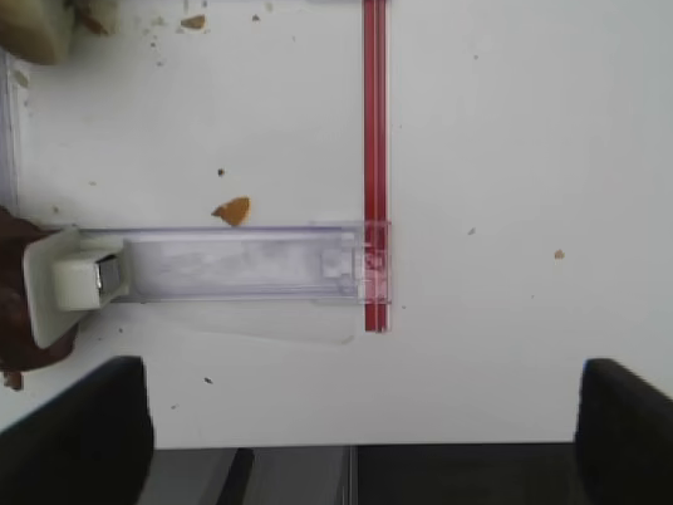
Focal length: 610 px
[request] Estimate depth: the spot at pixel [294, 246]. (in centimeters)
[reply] 28 centimetres
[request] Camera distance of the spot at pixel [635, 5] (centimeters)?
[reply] 26 centimetres
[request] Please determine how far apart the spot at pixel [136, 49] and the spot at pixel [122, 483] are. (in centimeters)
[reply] 21 centimetres
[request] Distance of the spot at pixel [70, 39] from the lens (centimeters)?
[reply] 27 centimetres
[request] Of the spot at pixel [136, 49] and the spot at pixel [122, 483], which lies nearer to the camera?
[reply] the spot at pixel [122, 483]
